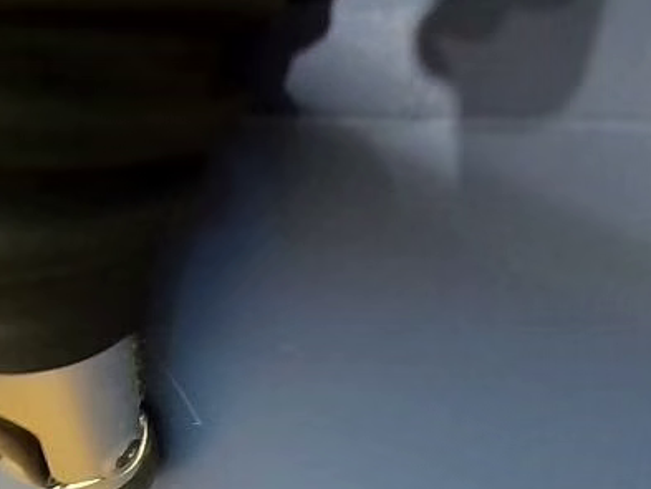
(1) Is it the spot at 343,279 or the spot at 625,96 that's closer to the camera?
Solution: spot at 625,96
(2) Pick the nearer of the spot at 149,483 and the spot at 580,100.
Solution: spot at 580,100
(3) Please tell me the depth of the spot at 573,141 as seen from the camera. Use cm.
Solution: 7.5
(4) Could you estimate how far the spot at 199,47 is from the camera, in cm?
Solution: 7.2
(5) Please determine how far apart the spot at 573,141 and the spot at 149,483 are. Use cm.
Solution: 11.5
